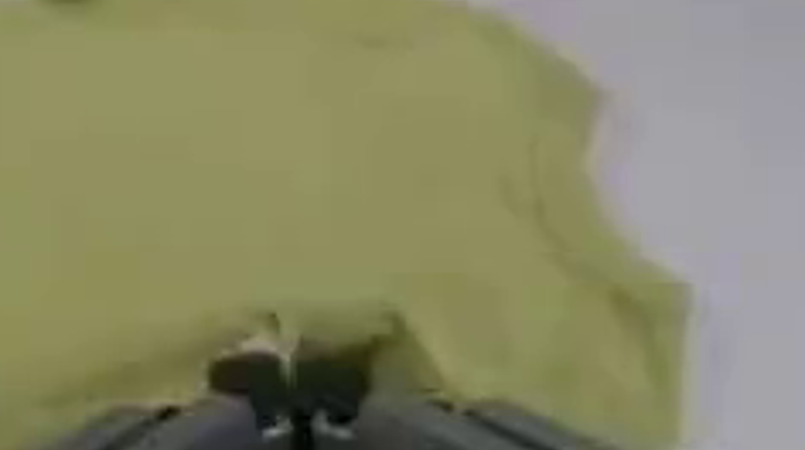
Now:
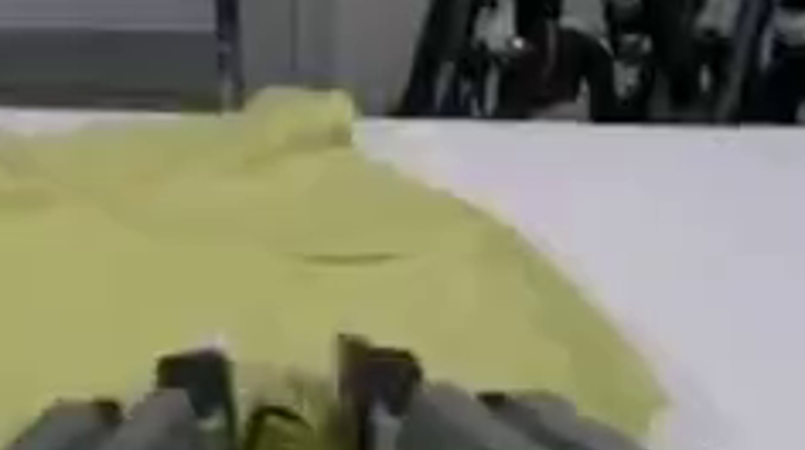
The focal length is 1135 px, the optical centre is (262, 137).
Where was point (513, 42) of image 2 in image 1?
out of view
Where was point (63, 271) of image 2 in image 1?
[172, 54]
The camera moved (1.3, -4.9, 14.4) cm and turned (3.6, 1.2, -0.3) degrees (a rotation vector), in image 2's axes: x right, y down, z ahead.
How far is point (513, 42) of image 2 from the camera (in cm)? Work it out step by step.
Same point in image 1: out of view, so can't triangulate
Depth by eye ~ 96.4 cm
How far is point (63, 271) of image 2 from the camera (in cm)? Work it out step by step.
Same point in image 1: (172, 54)
Lens distortion: small
With the camera's turn undone = (172, 54) rotated by (-3.6, -1.2, 0.3) degrees = (149, 125)
Shift in y = 125 - 271 = -146 px
Pixels from centre = 125 - 137 = -12 px
Depth = (focal length * move down - pixels from centre * move ahead) / shift = (1135 * (-4.9) - (-12) * 14.4) / (-146) = (-5561.5 - (-172.8)) / (-146) = -5388.7 / (-146) = 36.9 cm
